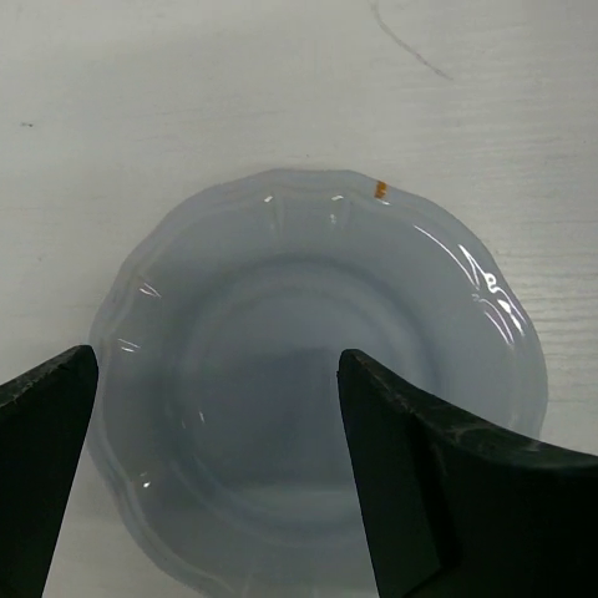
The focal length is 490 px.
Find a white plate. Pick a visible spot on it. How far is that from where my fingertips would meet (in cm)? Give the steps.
Where the fingertips would meet: pixel (214, 358), depth ≈ 14.9 cm
White plate: pixel (275, 270), depth ≈ 18.0 cm
Ahead = object depth - fingertip depth = 18.0 - 14.9 = 3.1 cm
Right of the fingertips ≈ 2.1 cm
Down from the fingertips ≈ -2.9 cm
Total distance = √(ahead² + right² + down²) = √(3.1² + 2.1² + (-2.9)²) = 4.7 cm
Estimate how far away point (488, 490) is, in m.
0.061
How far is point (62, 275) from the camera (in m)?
0.199
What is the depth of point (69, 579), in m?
0.193
